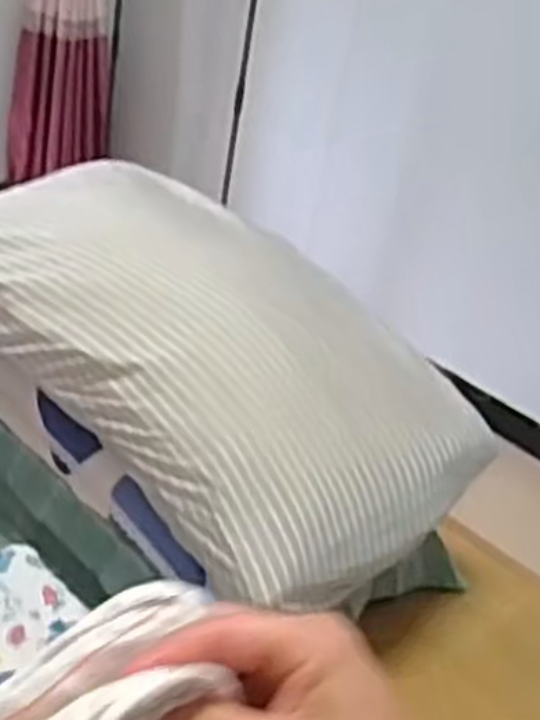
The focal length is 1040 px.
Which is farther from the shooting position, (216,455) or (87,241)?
(87,241)

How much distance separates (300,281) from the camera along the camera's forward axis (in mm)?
1282

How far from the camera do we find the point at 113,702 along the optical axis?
33.6 cm

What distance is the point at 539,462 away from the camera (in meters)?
2.705

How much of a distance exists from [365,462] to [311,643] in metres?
0.740

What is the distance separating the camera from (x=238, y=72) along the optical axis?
287.8cm

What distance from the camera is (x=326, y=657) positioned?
0.363 meters

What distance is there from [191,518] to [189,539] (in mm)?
24

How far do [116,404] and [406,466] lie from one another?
0.324 m

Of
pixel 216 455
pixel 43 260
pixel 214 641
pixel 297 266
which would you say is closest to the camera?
pixel 214 641

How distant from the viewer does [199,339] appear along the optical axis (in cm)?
112.8

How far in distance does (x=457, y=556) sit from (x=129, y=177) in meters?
0.688

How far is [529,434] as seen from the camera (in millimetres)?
2731

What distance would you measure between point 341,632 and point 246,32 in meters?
2.618

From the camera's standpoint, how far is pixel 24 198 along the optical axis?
53.28 inches

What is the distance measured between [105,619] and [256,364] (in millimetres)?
746

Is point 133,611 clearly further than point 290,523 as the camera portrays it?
No

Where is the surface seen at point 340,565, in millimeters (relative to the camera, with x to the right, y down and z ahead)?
(71, 210, 1061)

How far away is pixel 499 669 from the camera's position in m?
1.359

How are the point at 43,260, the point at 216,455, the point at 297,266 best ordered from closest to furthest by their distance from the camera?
the point at 216,455 → the point at 43,260 → the point at 297,266

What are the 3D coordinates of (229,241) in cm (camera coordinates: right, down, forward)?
(-5.2, -15.2, 132.8)

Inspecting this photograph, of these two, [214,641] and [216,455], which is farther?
[216,455]

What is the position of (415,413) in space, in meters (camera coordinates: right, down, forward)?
(0.158, 0.059, 1.152)
